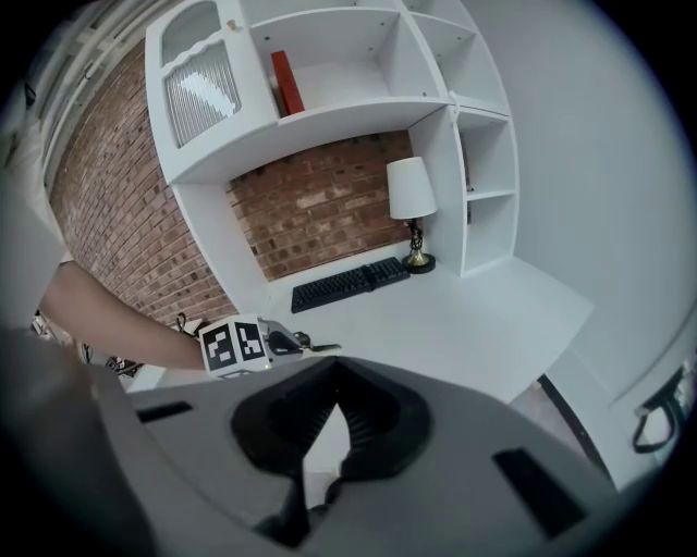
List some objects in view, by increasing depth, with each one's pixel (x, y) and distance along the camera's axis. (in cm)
table lamp: [412, 197]; 43.4 cm
black keyboard: [365, 279]; 58.1 cm

